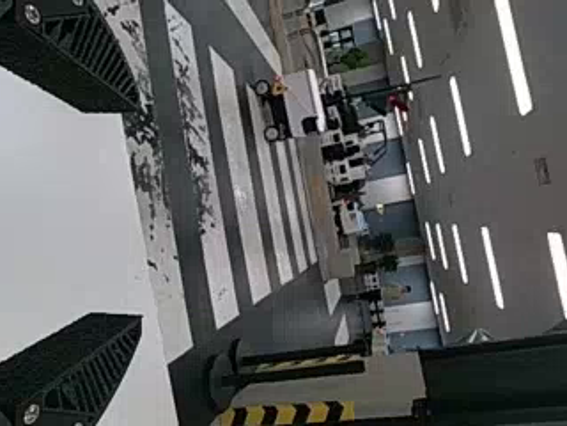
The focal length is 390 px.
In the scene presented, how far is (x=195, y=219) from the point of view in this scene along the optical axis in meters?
2.47

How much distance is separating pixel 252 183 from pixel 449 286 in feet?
27.10

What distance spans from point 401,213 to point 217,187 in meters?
12.30

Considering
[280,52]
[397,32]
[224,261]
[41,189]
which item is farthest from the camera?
[397,32]

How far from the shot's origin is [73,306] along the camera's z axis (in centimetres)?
45.8

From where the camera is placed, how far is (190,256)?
231.2 centimetres

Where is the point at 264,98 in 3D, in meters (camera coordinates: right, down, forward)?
(-0.237, -1.445, 4.854)

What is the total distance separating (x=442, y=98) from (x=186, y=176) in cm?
616.1

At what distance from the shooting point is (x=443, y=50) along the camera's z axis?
20.985ft

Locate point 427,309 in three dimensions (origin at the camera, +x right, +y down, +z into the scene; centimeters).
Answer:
(513.3, 344.2, 1369.2)

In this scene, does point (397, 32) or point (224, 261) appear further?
point (397, 32)

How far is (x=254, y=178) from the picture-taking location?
3.88 metres

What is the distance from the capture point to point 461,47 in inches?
214.67

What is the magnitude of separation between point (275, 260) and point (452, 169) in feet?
16.37

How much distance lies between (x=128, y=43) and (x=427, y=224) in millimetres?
11616

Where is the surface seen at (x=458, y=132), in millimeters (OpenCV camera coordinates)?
(2967, -1374, 6528)

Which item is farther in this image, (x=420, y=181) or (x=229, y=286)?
(x=420, y=181)

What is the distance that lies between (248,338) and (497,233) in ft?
13.68

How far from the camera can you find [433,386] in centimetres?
138.4

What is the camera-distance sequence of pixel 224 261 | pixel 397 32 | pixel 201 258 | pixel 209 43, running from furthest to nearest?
pixel 397 32 → pixel 209 43 → pixel 224 261 → pixel 201 258

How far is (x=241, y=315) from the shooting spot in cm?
291.9

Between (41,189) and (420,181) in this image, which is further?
(420,181)

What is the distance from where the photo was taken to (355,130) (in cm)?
1014.9
